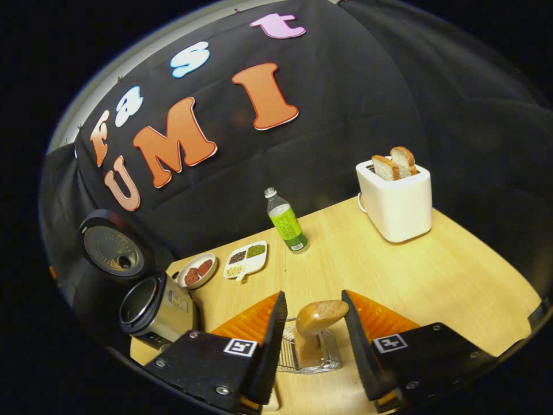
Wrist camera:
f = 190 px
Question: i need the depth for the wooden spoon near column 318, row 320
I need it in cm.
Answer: 9.4 centimetres

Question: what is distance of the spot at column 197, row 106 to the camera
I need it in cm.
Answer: 55.8 centimetres

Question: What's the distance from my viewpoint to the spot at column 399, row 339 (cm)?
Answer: 4.9 centimetres

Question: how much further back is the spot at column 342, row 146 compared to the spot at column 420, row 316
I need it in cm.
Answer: 44.4 centimetres

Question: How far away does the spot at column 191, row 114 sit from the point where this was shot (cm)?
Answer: 57.0 centimetres

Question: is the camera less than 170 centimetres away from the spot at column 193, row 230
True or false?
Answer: true

